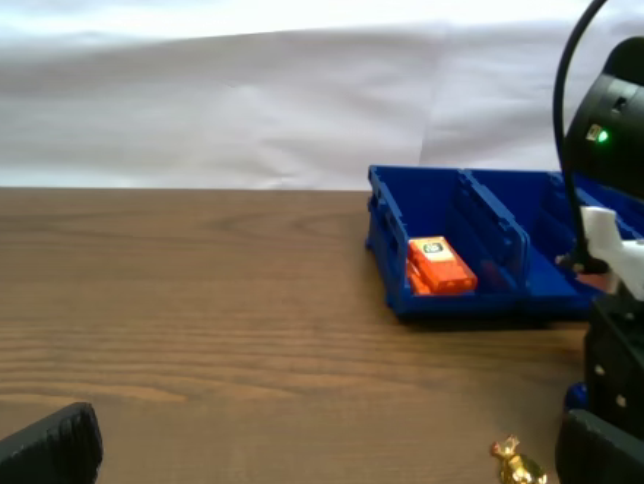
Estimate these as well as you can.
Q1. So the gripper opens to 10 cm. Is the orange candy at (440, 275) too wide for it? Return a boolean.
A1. False

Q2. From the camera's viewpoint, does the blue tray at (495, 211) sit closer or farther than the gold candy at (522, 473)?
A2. Farther.

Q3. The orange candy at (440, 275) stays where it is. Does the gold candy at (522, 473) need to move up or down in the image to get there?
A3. Up.

